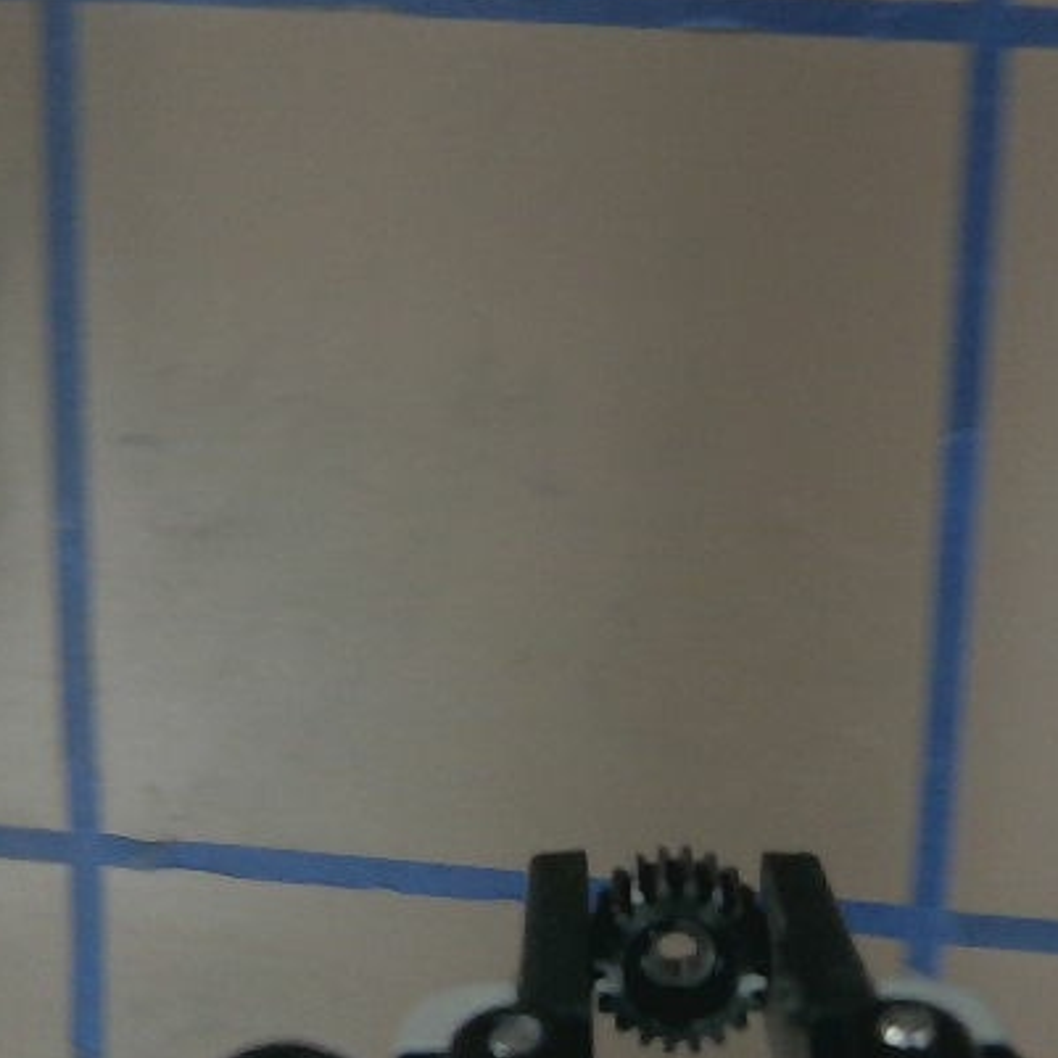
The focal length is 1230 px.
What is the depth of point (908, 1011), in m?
0.115
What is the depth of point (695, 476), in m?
0.321
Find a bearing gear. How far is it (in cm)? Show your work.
Position in the image: (679, 927)
Edges: (679, 853), (679, 1043)
Size in the image = 1043 - 853 = 190 px
Actual size ≈ 2.2 cm
Depth = focal length * actual size / size in the image = 1230 * 2.2 / 190 = 14.2 cm
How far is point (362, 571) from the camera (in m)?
0.332
